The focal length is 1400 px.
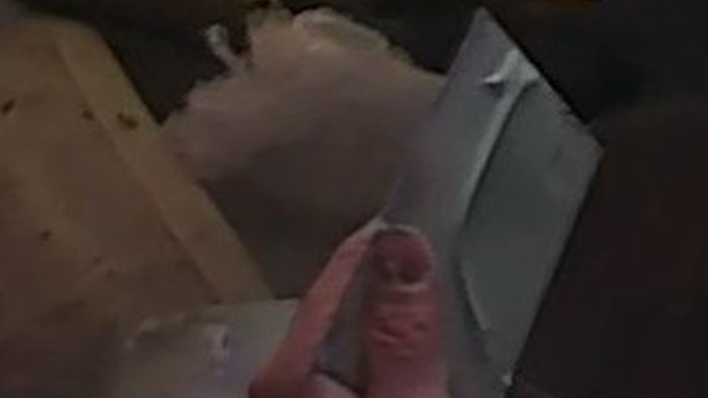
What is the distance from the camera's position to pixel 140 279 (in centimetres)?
62.2

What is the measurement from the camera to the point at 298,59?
69.4cm

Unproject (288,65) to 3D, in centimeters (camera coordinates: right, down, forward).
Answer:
(-3.2, -6.6, 69.4)

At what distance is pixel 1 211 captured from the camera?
2.166 ft

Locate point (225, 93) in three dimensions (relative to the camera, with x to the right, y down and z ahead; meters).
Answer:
(-0.064, -0.052, 0.704)

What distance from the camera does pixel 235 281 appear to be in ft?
2.063

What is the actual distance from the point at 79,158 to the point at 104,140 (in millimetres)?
17

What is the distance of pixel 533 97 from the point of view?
50.2 centimetres

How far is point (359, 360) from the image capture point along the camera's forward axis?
44.9 centimetres

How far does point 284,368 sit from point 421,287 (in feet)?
0.167

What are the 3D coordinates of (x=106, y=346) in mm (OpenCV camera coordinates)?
(-103, 61, 597)

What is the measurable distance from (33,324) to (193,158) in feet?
0.438

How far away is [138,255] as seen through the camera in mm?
631

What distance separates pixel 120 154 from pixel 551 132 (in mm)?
256

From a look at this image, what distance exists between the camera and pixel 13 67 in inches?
28.69

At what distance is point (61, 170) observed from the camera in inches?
26.71

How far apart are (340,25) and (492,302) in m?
0.274
